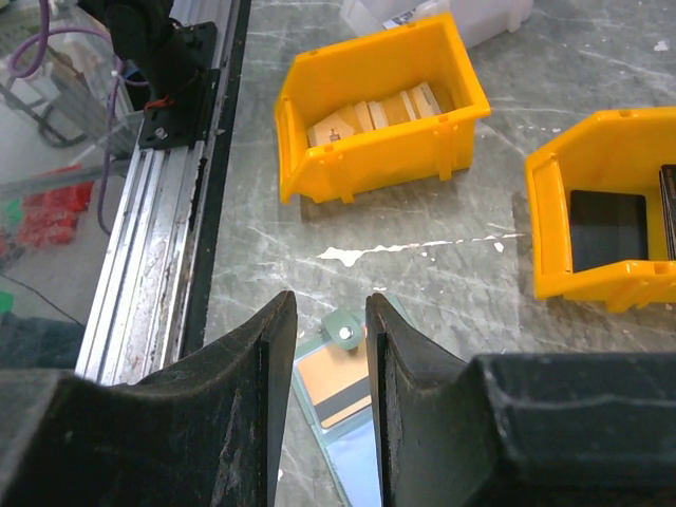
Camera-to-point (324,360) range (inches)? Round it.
Approximately 13 inches.
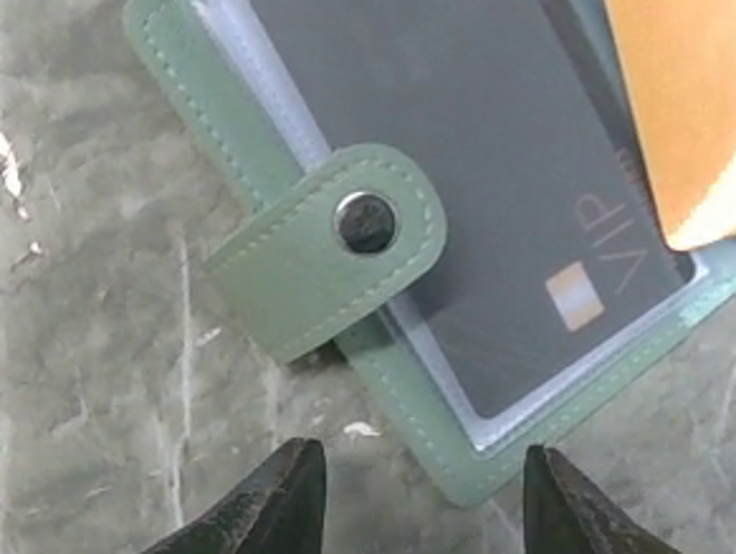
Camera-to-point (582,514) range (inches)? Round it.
Approximately 4 inches.
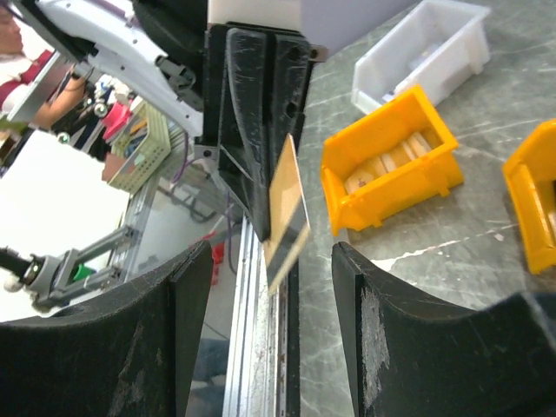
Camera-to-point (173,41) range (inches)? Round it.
Approximately 11 inches.
